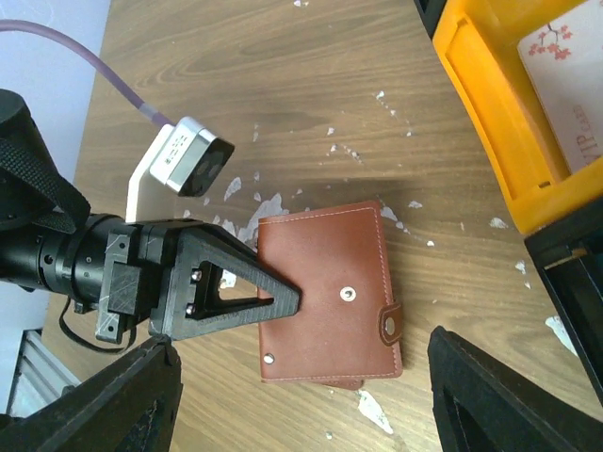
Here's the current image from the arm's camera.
**Question:** To nudge the pink card near (562, 54) with the gripper, which way should the gripper head, left or right, from the camera's view?
**Answer:** right

**Question:** From the viewpoint of someone looking out from the camera, is the pink card near (562, 54) on their left or right?
**Answer:** right

